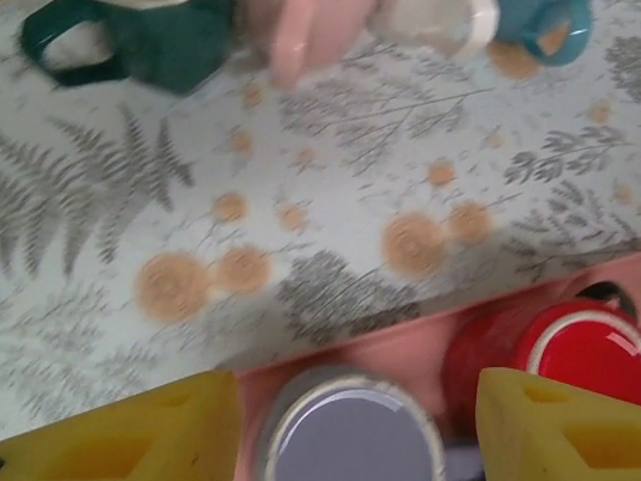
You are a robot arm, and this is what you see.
**Question:** Suppose a half-photo thumbnail must exclude the teal handle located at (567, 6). Which half, left or right, should it show?
**Answer:** left

**Question:** Within the frame, could more equal-width items be lined up side by side to the left of the teal handle than to its right?
**Answer:** yes

